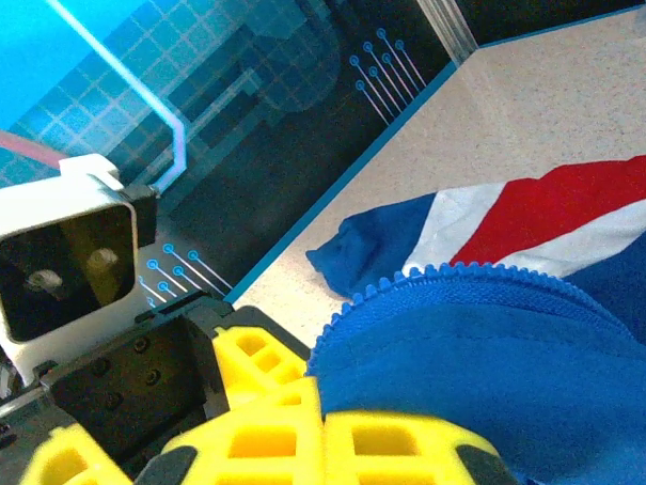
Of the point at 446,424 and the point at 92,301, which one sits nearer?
the point at 446,424

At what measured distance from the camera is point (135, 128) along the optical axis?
0.640 metres

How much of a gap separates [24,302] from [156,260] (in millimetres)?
609

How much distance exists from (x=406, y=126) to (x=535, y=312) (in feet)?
2.279

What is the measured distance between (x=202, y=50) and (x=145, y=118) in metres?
0.138

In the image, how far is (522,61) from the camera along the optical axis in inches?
24.43

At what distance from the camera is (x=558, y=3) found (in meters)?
0.628

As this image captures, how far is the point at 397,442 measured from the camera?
0.071 metres

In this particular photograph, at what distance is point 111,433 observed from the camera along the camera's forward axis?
14.8cm

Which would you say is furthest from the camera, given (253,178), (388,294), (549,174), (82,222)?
(253,178)

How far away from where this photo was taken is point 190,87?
656 mm

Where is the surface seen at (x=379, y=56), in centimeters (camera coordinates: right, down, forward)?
(10.3, -34.0, 76.4)

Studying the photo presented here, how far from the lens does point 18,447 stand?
0.366 ft

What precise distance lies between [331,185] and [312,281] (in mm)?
268

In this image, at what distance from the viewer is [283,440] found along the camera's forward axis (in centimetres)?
7.2

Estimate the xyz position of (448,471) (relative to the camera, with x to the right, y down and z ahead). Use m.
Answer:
(0.017, 0.032, 0.057)

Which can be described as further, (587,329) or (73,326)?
(73,326)

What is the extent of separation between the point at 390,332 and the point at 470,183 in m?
0.451

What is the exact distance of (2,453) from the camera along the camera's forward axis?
110 mm

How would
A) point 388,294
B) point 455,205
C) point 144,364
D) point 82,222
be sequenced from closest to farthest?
1. point 388,294
2. point 82,222
3. point 144,364
4. point 455,205

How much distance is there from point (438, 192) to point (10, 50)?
1.963 feet

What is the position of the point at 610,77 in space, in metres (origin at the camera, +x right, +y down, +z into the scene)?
(0.316, -0.182, 0.460)
